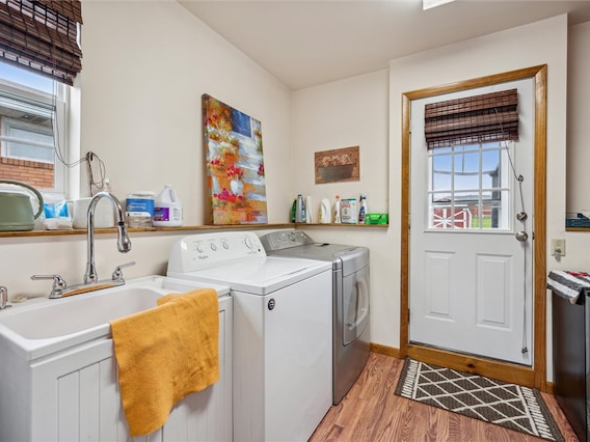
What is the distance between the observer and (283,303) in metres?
1.28

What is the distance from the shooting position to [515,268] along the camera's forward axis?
75.8 inches

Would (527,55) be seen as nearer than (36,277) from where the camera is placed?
No

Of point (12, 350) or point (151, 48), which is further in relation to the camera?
point (151, 48)

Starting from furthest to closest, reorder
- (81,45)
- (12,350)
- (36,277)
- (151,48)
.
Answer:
(151,48) > (81,45) > (36,277) > (12,350)

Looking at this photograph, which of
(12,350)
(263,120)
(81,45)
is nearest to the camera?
(12,350)

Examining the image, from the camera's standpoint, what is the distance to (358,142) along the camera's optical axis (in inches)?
102

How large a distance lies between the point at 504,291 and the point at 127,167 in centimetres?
256

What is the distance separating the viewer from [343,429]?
1.57 metres

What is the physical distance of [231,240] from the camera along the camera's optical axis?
6.05 ft

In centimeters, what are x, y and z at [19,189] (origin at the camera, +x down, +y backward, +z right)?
(-13, -122, -113)

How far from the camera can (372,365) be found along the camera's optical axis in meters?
2.22

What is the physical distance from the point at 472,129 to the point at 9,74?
263 centimetres

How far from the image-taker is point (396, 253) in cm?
231

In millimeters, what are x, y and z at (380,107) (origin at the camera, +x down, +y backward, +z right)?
(-1015, -2484, 770)

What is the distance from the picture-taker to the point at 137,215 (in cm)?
151

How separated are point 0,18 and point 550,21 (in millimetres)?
2930

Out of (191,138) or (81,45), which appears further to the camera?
(191,138)

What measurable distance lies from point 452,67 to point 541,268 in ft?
5.20

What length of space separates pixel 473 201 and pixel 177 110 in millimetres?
2177

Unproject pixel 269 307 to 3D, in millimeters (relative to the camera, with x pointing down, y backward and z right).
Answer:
(366, -1199, -104)

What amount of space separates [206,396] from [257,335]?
0.29 meters

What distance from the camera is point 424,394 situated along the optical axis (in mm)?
1813
